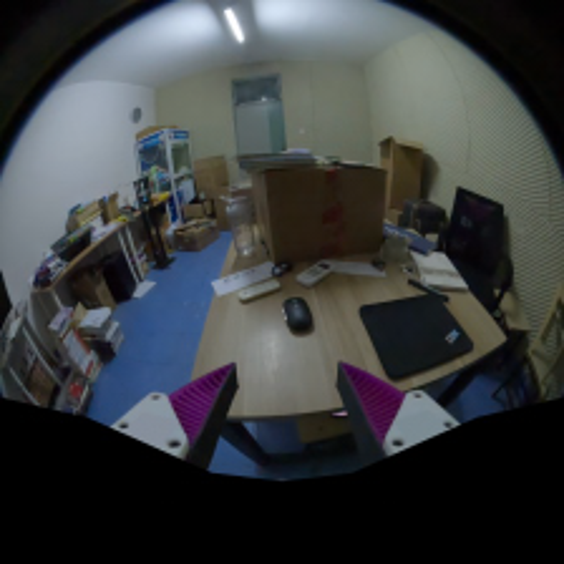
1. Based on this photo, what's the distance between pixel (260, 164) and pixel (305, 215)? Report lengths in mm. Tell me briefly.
Straight line: 204 millimeters.
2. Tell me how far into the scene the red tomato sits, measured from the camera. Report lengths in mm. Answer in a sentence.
I don't see a red tomato.
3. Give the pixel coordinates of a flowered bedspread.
I can't spot any flowered bedspread.
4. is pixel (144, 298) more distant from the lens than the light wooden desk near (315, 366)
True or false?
True.
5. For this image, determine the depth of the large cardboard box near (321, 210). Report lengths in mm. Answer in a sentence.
Its depth is about 640 millimeters.
